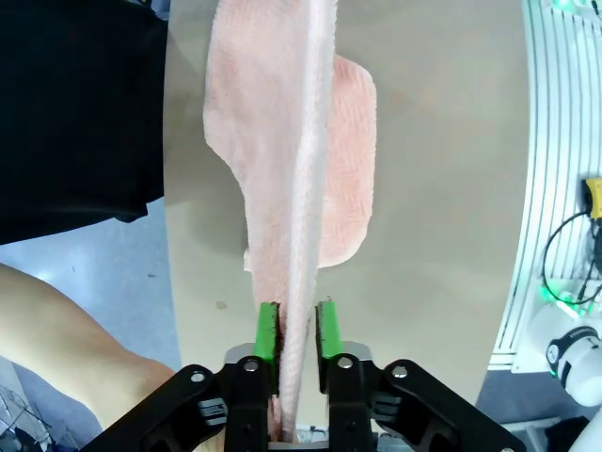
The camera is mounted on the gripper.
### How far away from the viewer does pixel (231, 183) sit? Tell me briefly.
540 millimeters.

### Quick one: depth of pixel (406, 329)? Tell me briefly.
542 millimeters from the camera.

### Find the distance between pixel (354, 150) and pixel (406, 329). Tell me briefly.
Roughly 306 millimeters in a straight line.

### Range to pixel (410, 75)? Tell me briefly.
I'd say 451 millimeters.

